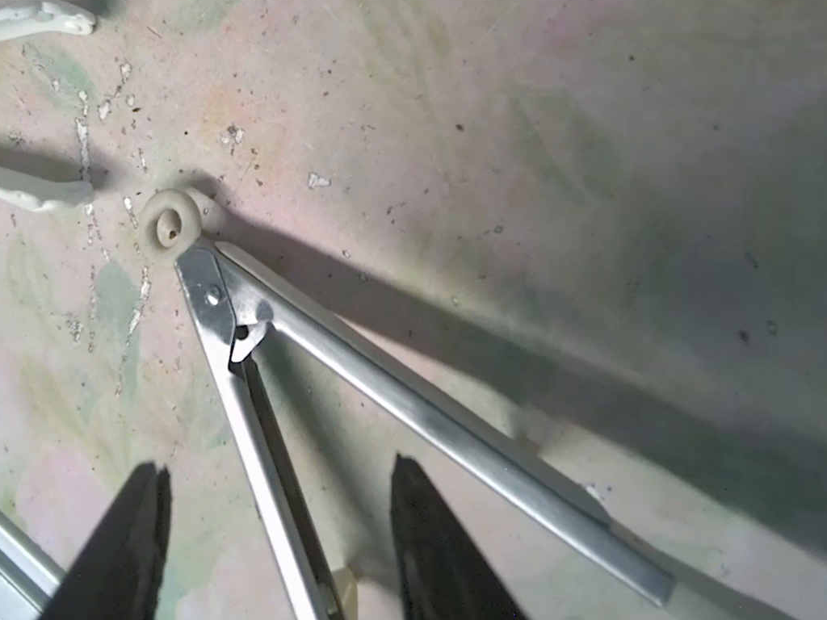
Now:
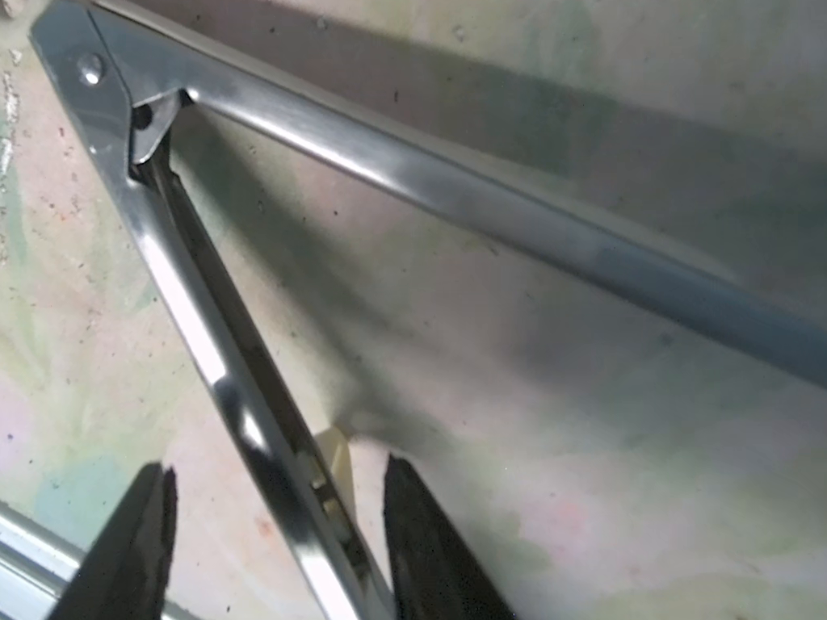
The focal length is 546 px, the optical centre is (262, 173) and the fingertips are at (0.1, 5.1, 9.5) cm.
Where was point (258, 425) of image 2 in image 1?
[294, 557]
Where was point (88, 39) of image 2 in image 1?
[213, 275]
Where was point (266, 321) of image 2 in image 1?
[304, 475]
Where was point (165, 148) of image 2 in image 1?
[252, 351]
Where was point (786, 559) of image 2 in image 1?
out of view
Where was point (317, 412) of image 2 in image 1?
[336, 553]
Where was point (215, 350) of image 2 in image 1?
[269, 494]
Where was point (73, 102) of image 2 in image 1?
[198, 312]
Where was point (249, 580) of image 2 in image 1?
out of view
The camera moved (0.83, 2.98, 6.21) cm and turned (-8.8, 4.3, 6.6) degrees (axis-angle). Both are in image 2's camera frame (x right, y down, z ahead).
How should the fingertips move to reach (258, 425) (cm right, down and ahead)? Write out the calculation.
Match in image 1: (294, 557)
Lens distortion: small, but non-square pixels can throw off triangulation
Depth by eye ~ 9.8 cm
Right of the camera ~ -0.1 cm
Down from the camera ~ 4.2 cm
From the fingertips = (right, down, depth) - fingertips = (-0.1, 4.2, 9.8) - (0.1, 5.1, 9.5) = (-0.2, -0.9, 0.3) cm
Would the fingertips close on that exact spot? maybe
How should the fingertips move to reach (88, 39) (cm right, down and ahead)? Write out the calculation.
Match in image 1: (213, 275)
Lens distortion: small, but non-square pixels can throw off triangulation
Depth by eye ~ 10.1 cm
Right of the camera ~ -3.2 cm
Down from the camera ~ -2.3 cm
From the fingertips = (right, down, depth) - fingertips = (-3.2, -2.3, 10.1) - (0.1, 5.1, 9.5) = (-3.3, -7.4, 0.6) cm
Would the fingertips close on that exact spot? no
